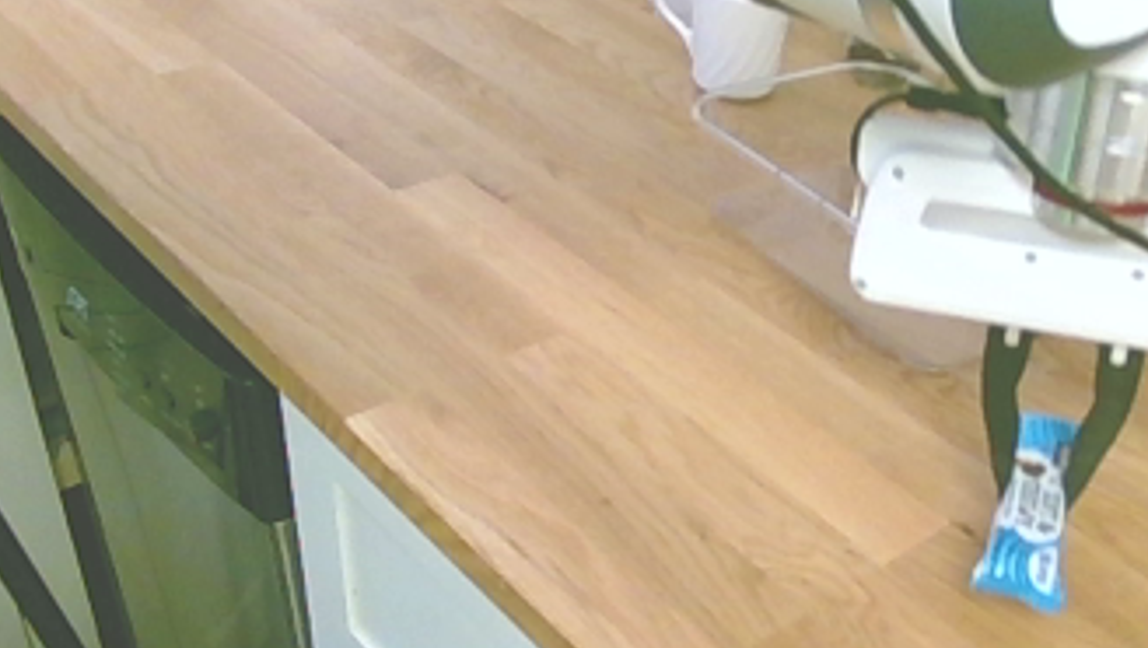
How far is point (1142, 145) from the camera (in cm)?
51.5
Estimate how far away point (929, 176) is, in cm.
57.2
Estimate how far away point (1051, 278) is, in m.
0.58
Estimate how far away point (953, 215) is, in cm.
58.0
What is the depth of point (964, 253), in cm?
58.5
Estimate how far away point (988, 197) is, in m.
0.57
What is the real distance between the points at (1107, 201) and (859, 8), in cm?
14.0
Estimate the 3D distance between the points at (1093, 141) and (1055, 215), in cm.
5.3
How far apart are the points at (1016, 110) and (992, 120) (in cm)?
2.5
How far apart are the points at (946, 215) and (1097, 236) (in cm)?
6.3
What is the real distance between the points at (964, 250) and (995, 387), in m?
0.07
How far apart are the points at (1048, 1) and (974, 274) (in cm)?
17.8
